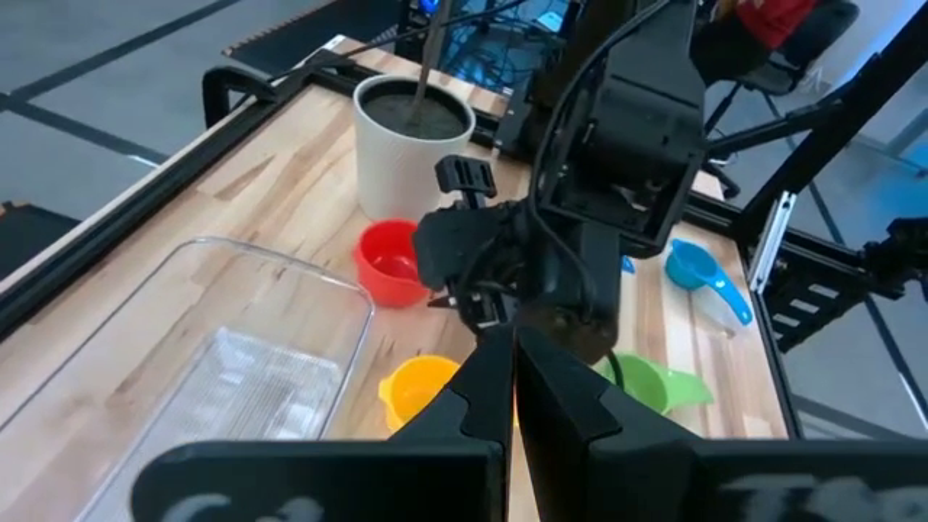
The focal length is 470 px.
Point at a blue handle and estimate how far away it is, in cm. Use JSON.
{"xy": [722, 287], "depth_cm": 61.8}
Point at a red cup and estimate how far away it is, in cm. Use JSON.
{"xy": [384, 253], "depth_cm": 51.5}
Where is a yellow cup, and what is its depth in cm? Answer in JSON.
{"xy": [424, 374], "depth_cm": 40.8}
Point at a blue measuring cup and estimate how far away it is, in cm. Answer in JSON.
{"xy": [693, 270], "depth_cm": 63.5}
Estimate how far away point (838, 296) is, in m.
0.79
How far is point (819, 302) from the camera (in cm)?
79.8
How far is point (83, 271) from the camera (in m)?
0.42
